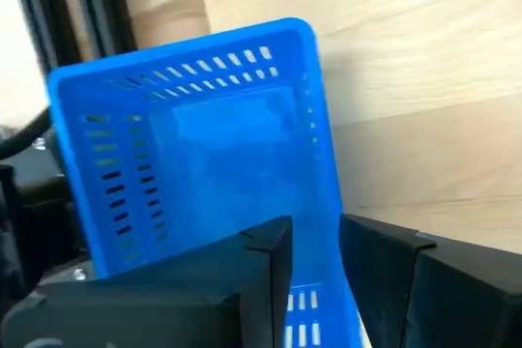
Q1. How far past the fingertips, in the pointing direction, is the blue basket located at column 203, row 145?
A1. roughly 102mm

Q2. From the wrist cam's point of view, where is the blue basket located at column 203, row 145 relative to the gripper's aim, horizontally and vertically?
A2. left by 62mm / up by 5mm

